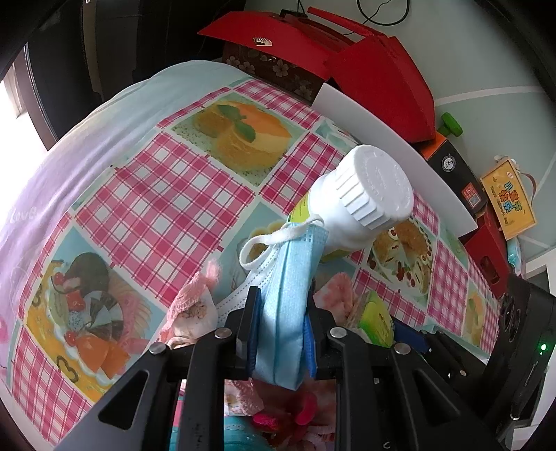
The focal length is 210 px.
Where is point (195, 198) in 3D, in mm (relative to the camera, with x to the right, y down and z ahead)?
(-70, -35, 171)

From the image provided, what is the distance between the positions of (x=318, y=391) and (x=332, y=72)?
408mm

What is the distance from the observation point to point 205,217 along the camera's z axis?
169 millimetres

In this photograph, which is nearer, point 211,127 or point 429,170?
point 211,127

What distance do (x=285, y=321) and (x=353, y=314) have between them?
75 mm

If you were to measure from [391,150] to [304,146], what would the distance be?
17.8 centimetres

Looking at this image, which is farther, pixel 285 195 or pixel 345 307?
pixel 285 195

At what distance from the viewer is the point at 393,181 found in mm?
107

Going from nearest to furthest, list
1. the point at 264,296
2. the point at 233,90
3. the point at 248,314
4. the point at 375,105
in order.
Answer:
the point at 248,314, the point at 264,296, the point at 233,90, the point at 375,105

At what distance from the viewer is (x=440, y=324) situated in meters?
0.212

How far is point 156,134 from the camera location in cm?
17.7

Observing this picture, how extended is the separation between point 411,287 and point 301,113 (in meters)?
0.268

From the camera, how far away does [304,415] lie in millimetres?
85

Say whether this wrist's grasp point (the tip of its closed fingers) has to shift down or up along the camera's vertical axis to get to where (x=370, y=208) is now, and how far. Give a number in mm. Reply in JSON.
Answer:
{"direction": "up", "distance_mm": 50}

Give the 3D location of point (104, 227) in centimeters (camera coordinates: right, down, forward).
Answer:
(-14.3, -1.0, 13.4)

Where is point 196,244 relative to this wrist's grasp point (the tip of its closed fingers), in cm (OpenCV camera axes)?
(-6.3, -3.1, 2.9)

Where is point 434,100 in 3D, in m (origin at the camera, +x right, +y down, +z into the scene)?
(0.434, -0.383, 0.373)

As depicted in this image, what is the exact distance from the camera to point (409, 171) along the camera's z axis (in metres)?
0.306

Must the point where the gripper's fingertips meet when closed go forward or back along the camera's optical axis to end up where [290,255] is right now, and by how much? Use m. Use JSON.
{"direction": "back", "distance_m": 0.024}

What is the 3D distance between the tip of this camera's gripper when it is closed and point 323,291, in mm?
42

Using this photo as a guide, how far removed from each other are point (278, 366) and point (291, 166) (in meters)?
0.188

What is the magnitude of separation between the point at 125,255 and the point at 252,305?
114 millimetres

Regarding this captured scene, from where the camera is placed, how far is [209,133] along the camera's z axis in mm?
197

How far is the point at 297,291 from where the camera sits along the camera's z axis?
0.322ft

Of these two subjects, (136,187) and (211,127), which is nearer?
(136,187)

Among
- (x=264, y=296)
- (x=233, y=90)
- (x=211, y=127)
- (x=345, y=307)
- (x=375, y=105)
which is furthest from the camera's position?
(x=375, y=105)

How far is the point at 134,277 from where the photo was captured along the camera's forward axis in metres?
0.134
